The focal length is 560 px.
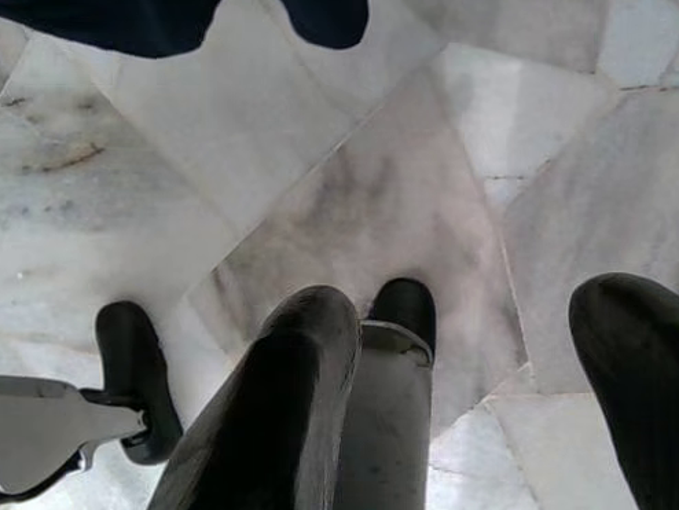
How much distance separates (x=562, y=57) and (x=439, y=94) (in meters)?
0.136

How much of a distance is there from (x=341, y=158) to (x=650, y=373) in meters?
0.570

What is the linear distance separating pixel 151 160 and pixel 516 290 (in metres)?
0.442

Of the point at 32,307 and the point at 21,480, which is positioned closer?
the point at 21,480

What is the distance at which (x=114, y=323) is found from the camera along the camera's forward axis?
655mm

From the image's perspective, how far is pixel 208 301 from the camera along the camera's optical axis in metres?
0.664

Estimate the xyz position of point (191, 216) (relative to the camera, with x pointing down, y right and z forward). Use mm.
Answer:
(-44, -171, 658)

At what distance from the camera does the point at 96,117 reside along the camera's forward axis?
66.7cm

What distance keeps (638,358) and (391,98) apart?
0.570 m

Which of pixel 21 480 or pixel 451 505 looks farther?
pixel 451 505

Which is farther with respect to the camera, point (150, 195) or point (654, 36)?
point (150, 195)

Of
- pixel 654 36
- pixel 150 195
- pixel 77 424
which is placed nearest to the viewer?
pixel 77 424

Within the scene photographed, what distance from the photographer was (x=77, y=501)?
0.717 metres

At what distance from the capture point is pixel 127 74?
65.6 centimetres

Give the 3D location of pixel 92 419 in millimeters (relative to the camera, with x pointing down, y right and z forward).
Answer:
(148, -220, 505)

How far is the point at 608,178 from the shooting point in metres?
0.584

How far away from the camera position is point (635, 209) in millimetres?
581

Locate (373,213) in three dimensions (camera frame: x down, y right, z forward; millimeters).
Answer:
(-46, 39, 625)

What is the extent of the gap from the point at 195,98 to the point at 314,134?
0.141 metres

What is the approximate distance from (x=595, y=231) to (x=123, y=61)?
564 mm

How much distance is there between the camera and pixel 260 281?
2.138ft

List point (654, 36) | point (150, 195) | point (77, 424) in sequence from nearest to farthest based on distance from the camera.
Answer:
1. point (77, 424)
2. point (654, 36)
3. point (150, 195)

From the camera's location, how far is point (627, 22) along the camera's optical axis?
572 millimetres
